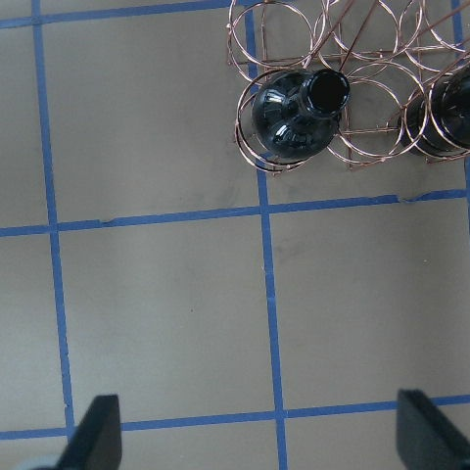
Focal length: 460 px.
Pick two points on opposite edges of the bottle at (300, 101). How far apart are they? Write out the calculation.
Actual span ≈ 7.0 cm
Edge pixels: (299, 69), (302, 160)
Apparent span = √((302 - 299)² + (160 - 69)²) = 91 px
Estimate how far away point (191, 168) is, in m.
0.52
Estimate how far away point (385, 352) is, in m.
0.53
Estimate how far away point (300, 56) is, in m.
0.52
